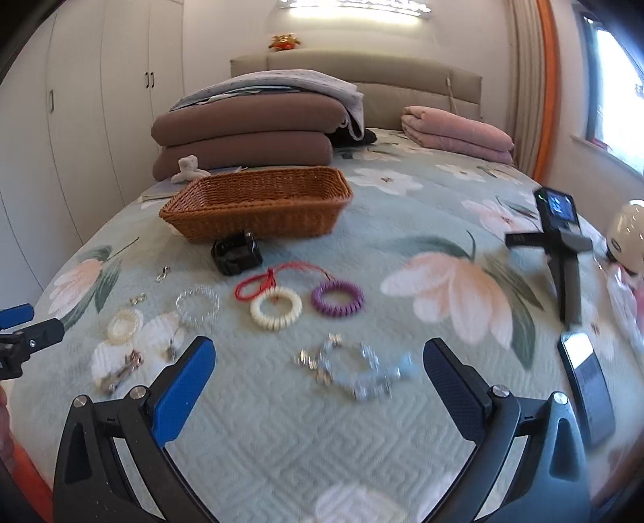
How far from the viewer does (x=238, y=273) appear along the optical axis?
0.940ft

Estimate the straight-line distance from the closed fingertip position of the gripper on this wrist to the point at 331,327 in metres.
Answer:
0.11

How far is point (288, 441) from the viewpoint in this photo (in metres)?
0.15

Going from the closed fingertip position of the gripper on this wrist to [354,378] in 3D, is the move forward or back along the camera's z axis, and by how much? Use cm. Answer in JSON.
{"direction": "forward", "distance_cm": 6.1}

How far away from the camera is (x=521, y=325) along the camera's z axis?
21.9cm

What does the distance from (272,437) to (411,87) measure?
1958mm

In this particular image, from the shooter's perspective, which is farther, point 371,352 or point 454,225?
point 454,225

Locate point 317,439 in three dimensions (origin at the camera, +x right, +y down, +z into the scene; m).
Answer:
(-0.003, 0.127, 0.151)

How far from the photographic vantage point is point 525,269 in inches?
11.90

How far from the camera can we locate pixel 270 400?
6.90 inches

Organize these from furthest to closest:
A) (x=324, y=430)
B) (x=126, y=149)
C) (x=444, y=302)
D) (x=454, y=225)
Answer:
(x=126, y=149) > (x=454, y=225) > (x=444, y=302) > (x=324, y=430)

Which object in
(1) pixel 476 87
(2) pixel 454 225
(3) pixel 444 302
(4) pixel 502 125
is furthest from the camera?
(4) pixel 502 125

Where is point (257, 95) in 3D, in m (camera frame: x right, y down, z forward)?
(-0.196, -0.535, 0.613)

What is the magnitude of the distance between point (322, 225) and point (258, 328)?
174 millimetres

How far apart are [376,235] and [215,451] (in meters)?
0.34

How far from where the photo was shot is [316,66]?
1.28 m

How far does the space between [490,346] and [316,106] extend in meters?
0.71

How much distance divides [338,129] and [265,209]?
679 millimetres

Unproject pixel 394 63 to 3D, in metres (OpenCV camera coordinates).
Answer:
(0.510, -1.424, 1.228)

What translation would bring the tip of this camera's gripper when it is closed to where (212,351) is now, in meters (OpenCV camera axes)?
(-0.053, 0.003, -0.025)

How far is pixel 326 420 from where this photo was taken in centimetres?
16.3

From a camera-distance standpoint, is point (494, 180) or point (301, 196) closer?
point (301, 196)

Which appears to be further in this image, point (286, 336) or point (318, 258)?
point (318, 258)

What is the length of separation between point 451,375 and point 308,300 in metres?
0.20

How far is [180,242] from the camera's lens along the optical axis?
36.2 cm

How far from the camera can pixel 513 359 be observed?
0.19 meters

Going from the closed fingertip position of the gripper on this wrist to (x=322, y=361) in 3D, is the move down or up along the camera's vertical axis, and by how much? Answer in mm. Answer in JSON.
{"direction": "down", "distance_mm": 45}
